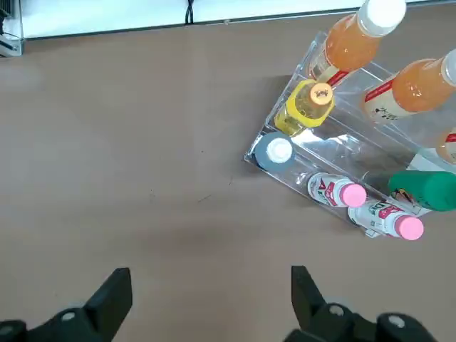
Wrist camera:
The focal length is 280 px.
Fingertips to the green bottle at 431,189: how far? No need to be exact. 43 cm
